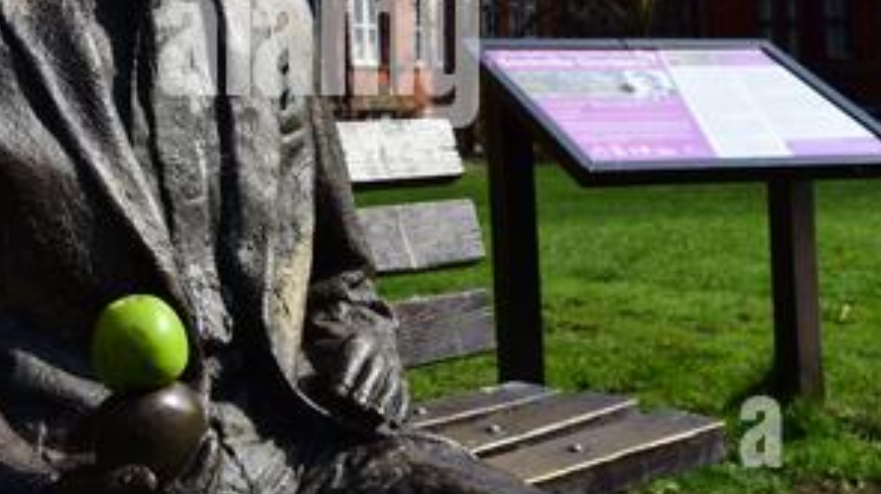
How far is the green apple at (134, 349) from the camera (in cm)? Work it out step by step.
Edges: (91, 343), (190, 344)
True size ≈ 13.0 cm
Apparent size = √((190 − 91)² + (344 − 343)²) = 99 px
Focal length ≈ 1470 px
Distance from the camera = focal length × true size / apparent size = 1470 × 13.0 / 99 = 193.0 cm
